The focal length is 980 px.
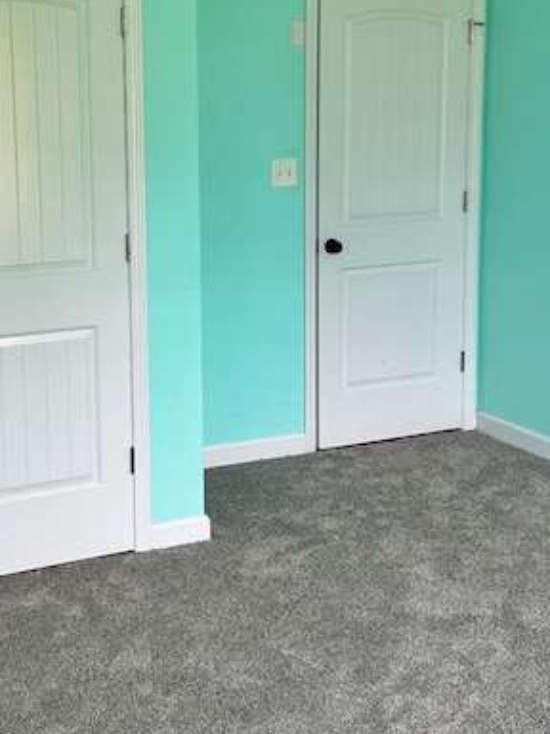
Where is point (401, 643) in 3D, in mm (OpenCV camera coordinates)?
(348, 770, 2932)

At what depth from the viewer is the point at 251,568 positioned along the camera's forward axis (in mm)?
3351

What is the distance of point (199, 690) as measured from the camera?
2.67 metres

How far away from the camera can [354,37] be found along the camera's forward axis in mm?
4086

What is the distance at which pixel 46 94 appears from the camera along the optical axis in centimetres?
293

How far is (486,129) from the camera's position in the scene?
14.7 ft

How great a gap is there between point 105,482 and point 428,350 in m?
1.85

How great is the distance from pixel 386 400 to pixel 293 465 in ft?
1.90

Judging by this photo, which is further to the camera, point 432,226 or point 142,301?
point 432,226

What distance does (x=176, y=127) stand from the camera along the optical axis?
3150 millimetres

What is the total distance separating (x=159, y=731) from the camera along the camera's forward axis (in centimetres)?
250

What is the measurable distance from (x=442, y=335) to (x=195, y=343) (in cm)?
161

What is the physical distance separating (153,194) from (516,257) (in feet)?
6.37

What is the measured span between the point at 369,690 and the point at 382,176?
7.59ft

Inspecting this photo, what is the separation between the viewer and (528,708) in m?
2.66

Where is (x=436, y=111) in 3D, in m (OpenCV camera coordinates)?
(0.71, -1.14, 4.35)

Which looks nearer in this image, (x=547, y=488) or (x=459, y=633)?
(x=459, y=633)

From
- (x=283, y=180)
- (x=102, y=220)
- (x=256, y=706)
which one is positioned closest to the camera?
(x=256, y=706)

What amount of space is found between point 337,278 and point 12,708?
234cm

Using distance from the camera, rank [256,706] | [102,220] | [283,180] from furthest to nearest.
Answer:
[283,180] → [102,220] → [256,706]

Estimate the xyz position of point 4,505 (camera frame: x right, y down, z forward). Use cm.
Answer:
(-89, 45, 318)

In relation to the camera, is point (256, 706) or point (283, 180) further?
point (283, 180)

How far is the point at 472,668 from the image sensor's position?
2.82 meters
